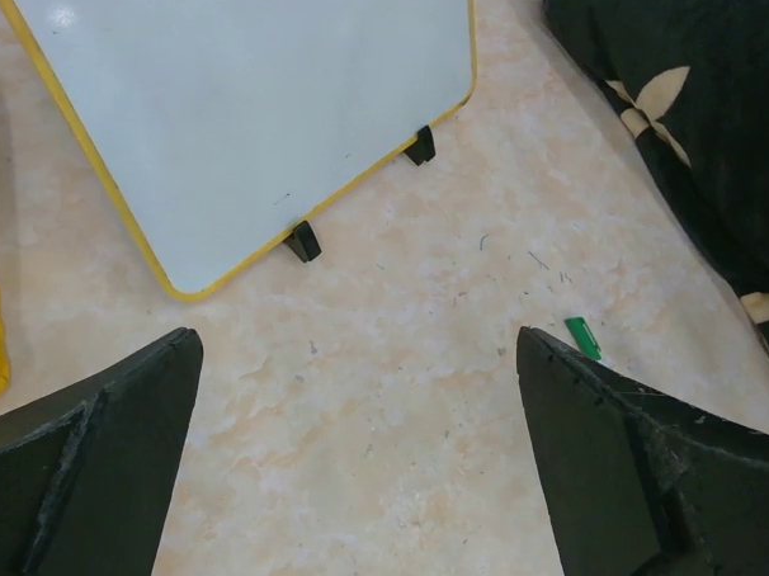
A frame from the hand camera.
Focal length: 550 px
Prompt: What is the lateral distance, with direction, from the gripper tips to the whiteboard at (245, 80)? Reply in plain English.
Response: The left/right gap between the gripper fingers and the whiteboard measures 7.0 cm to the left.

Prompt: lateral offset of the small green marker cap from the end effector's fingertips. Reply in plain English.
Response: The side-to-side move that centers the gripper on the small green marker cap is 18.9 cm to the right.

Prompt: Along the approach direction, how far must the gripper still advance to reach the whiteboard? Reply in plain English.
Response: Ignoring sideways offset, the whiteboard is ahead of the fingertips along the tool axis by 23.2 cm.

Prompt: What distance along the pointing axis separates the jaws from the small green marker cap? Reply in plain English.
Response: To be level with the small green marker cap, the gripper must still advance 18.6 cm.

